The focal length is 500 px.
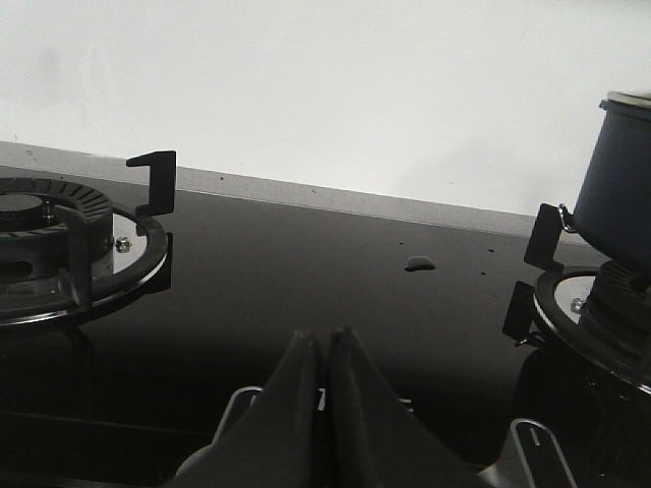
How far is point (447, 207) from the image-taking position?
0.556 m

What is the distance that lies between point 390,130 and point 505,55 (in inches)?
5.40

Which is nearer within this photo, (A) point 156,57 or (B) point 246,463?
(B) point 246,463

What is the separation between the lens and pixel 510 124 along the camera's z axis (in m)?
0.542

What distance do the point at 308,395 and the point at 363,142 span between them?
48.8 cm

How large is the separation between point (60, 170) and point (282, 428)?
50.0cm

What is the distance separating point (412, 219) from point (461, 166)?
100mm

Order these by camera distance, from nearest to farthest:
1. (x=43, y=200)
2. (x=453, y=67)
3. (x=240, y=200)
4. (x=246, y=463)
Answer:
(x=246, y=463)
(x=43, y=200)
(x=240, y=200)
(x=453, y=67)

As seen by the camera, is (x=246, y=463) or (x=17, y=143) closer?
(x=246, y=463)

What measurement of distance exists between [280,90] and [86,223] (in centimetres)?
31.9

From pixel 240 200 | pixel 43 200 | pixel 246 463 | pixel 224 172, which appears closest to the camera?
pixel 246 463

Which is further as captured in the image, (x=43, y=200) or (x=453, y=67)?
(x=453, y=67)

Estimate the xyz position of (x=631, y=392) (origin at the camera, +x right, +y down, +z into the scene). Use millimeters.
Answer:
(166, 92, 276)

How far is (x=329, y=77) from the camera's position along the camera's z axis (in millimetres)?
525

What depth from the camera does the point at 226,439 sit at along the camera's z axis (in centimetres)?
6.2

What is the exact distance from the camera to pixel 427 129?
544 millimetres

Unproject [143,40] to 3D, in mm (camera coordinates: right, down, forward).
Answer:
(-183, -185, 509)

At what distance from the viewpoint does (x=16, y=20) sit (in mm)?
501

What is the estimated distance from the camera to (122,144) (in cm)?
54.7

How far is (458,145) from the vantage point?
0.550 m

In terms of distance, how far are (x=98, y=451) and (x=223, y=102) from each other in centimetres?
40.1

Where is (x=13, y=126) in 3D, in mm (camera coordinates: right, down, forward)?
(-333, -104, 540)

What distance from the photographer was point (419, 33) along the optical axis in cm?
51.1
